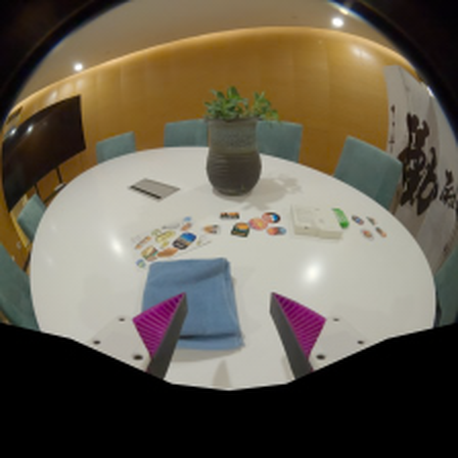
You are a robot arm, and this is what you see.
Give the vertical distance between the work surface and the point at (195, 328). 29 millimeters
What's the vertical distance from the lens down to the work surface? 316 millimeters
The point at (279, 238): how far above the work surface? 0 millimeters
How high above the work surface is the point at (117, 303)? 0 millimeters
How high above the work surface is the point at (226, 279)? 18 millimeters
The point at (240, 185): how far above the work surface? 58 millimeters
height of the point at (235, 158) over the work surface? 151 millimeters
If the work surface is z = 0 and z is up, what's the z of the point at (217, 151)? 173 millimeters
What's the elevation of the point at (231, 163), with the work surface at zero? 135 millimeters
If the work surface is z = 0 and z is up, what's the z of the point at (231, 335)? 19 millimeters
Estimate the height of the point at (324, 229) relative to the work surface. 26 millimeters
